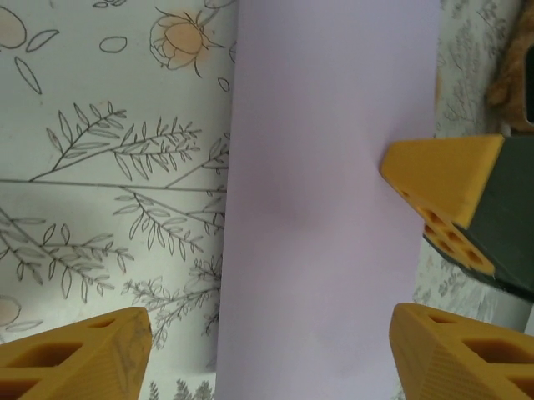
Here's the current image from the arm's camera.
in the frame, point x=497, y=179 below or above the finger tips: above
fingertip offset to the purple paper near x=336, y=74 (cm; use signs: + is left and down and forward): (-2.6, -6.1, 6.6)
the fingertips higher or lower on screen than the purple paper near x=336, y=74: lower
